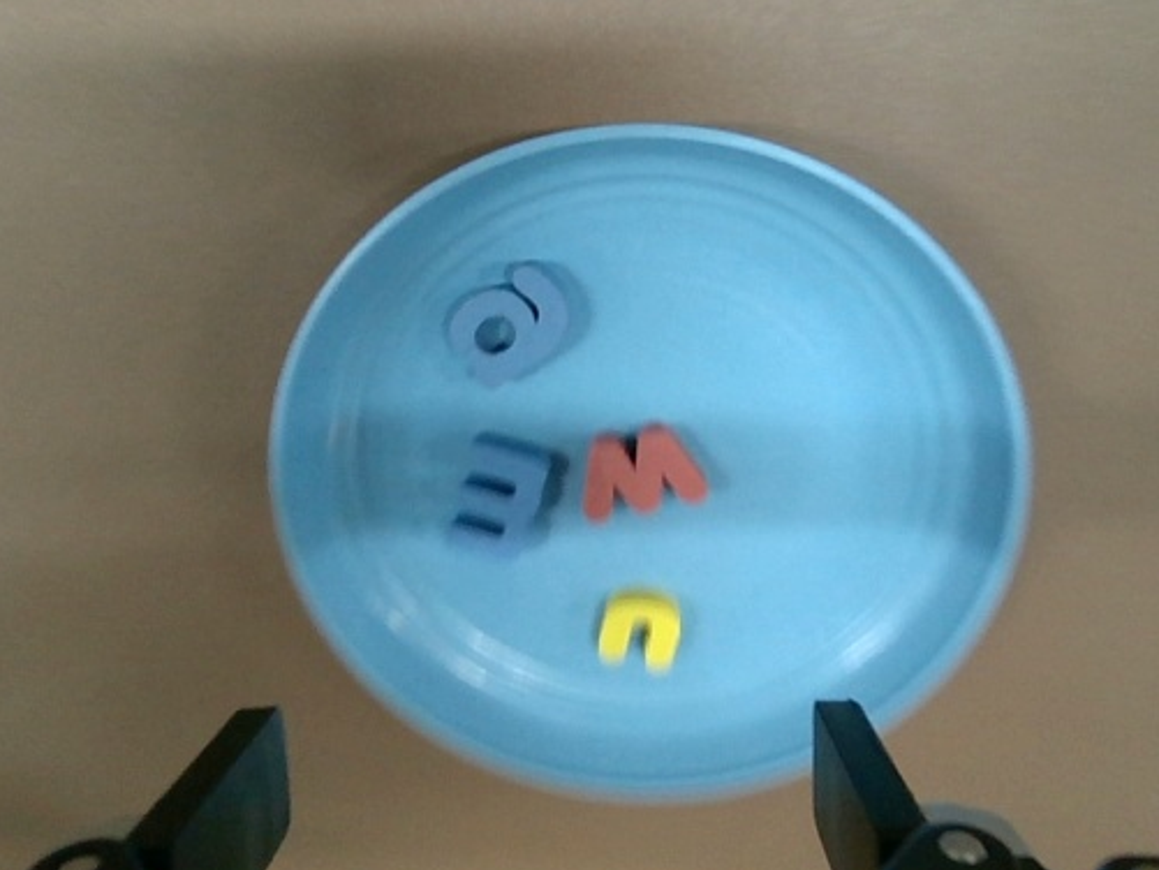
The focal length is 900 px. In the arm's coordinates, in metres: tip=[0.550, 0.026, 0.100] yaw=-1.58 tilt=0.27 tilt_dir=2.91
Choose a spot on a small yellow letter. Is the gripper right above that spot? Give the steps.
Small yellow letter: pixel (662, 630)
Going straight down, the gripper lands at: (587, 483)
Gap right in the image ≈ 0.021 m
Gap up in the image ≈ -0.048 m
Image right, in the arm's axes = (cos(yaw), sin(yaw)) = (cos(-1.58), sin(-1.58)) = (-0.009, -1.000)
Image up, in the arm's axes = (-sin(yaw), cos(yaw)) = (1.000, -0.009)
Move = gap right × image right + gap up × image up = 0.021 × (-0.009, -1.000) + (-0.048) × (1.000, -0.009) = (-0.048, -0.021) m
Target = tip + move = (0.550, 0.026) + (-0.048, -0.021) = (0.502, 0.005) m
Length of the move = √((-0.048)² + (-0.021)²) = 0.052 m
Lined up (within 0.02 m)? 0.052 ≥ 0.02, so no
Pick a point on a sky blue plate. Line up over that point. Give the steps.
Sky blue plate: pixel (838, 343)
Going straight down, the gripper lands at: (587, 483)
Gap right in the image ≈ 0.067 m
Gap up in the image ≈ 0.040 m
Image right, in the arm's axes = (cos(yaw), sin(yaw)) = (cos(-1.58), sin(-1.58)) = (-0.009, -1.000)
Image up, in the arm's axes = (-sin(yaw), cos(yaw)) = (1.000, -0.009)
Move = gap right × image right + gap up × image up = 0.067 × (-0.009, -1.000) + 0.040 × (1.000, -0.009) = (0.039, -0.067) m
Target = tip + move = (0.550, 0.026) + (0.039, -0.067) = (0.589, -0.041) m
Length of the move = √(0.039² + (-0.067)²) = 0.078 m
Lined up to begin with (within 0.02 m)? 0.078 ≥ 0.02, so no
